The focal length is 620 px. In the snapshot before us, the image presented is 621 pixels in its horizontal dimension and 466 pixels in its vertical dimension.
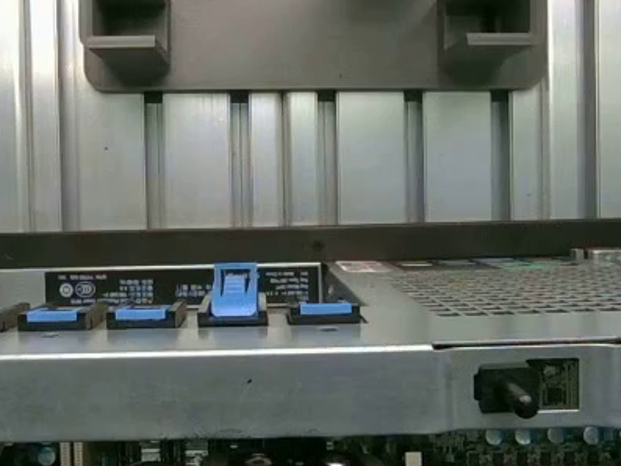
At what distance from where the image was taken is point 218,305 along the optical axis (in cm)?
14.5

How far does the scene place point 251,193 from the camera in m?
0.282

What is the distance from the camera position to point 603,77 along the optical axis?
292 mm

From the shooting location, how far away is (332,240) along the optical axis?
0.271 metres

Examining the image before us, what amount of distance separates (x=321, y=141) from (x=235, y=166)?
0.041 meters

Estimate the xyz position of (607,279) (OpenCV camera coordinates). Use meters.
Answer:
(0.094, 0.014, 0.205)

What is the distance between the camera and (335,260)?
27.1cm

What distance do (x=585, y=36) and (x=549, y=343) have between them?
0.218m

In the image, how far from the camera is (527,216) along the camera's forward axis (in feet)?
0.957

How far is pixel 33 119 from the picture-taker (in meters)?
0.272

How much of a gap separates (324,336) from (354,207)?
0.163 metres

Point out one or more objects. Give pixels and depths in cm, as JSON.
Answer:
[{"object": "case wall", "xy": [221, 383], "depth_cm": 11.5}]

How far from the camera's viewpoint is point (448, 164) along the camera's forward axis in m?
0.288

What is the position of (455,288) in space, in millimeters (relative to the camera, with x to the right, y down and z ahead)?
(44, 17, 194)

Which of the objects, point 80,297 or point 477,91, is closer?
point 80,297

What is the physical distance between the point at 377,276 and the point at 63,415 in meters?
0.135

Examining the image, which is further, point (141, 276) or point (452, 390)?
point (141, 276)

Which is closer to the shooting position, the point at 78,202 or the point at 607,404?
the point at 607,404
